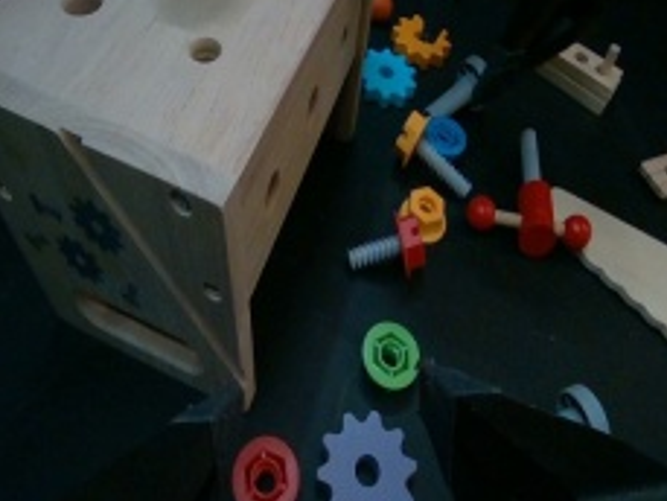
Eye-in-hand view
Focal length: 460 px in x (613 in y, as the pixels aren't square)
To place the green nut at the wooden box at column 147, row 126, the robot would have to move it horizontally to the left in the image.
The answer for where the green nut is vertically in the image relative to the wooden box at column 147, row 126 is down.
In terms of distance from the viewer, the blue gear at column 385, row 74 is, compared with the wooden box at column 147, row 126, farther.
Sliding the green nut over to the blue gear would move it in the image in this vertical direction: up.
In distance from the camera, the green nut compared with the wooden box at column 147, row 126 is farther.
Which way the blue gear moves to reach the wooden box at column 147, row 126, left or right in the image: left.
